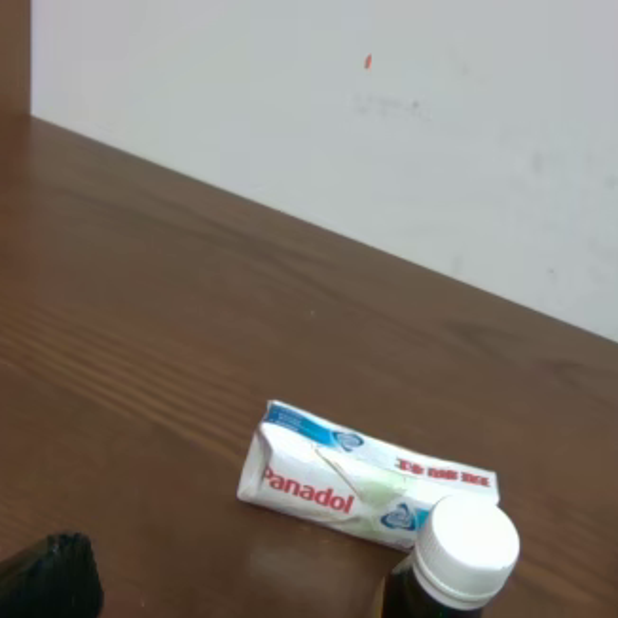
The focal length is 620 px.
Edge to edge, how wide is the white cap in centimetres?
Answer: 2.8
